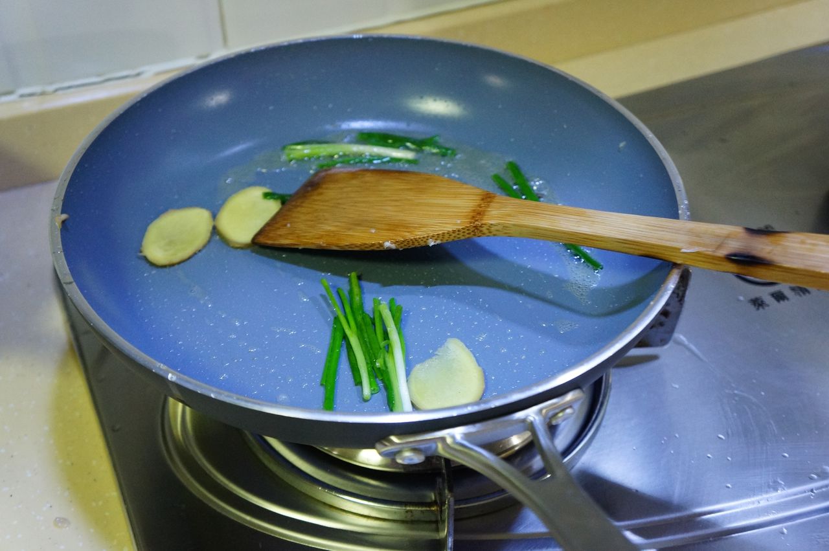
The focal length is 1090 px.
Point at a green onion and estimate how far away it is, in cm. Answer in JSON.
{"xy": [343, 151], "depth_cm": 58.5}
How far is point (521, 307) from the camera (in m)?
0.505
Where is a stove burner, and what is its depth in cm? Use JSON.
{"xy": [348, 482], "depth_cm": 45.6}
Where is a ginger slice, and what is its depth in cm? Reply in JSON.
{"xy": [447, 378], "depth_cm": 46.7}
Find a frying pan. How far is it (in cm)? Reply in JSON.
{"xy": [280, 294], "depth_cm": 51.1}
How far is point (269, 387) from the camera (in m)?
0.470
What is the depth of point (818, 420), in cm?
48.7
